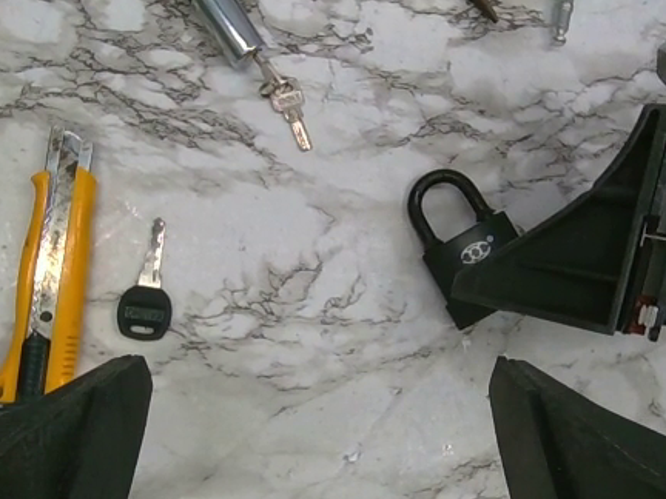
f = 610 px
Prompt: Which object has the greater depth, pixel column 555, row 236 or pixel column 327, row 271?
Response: pixel column 327, row 271

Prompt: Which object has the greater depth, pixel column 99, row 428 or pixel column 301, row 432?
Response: pixel column 301, row 432

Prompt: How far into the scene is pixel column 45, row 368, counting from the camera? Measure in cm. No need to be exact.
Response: 28 cm

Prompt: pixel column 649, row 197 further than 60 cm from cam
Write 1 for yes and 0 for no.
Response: 0

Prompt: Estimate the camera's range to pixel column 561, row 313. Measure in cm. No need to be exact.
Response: 27 cm

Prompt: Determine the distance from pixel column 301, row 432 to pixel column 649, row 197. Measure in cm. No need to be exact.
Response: 21 cm

